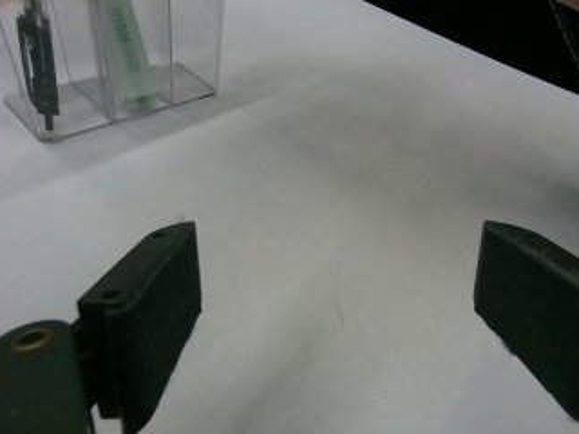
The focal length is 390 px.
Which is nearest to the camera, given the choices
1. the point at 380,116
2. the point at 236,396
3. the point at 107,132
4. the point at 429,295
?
the point at 236,396

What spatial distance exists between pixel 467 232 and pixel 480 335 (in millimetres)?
75

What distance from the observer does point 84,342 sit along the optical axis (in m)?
0.067

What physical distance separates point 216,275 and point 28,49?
5.65 inches

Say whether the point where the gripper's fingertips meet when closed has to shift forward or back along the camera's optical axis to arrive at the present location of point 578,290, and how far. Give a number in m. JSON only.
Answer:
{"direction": "back", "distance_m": 0.045}

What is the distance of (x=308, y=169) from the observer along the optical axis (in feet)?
0.841

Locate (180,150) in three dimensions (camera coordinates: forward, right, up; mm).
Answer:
(246, -67, 41)

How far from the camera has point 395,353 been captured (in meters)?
0.171

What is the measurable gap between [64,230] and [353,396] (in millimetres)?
150

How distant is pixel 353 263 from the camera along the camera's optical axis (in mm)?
204

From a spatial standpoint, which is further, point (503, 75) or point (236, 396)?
point (503, 75)

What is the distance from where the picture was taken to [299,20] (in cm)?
45.7

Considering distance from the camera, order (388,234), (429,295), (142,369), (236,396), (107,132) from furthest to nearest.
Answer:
(107,132) → (388,234) → (429,295) → (236,396) → (142,369)

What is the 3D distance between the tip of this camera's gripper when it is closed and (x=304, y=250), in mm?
93

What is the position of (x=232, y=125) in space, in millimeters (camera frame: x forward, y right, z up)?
(276, -39, 64)

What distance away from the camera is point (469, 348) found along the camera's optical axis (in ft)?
0.588

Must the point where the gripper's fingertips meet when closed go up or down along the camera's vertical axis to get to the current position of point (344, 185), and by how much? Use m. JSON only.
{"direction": "up", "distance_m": 0.028}

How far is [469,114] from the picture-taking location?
0.359m

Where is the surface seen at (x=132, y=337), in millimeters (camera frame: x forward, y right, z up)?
(66, -26, -20)

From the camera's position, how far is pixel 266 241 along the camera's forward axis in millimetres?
205

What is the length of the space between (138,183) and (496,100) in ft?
1.184

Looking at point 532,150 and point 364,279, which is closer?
point 364,279

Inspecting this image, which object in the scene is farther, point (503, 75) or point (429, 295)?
point (503, 75)

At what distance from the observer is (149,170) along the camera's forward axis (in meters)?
0.228

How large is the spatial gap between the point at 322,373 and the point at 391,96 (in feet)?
0.903

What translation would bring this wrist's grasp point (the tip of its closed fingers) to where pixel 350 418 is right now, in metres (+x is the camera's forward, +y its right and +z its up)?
(0.035, 0.008, -0.069)
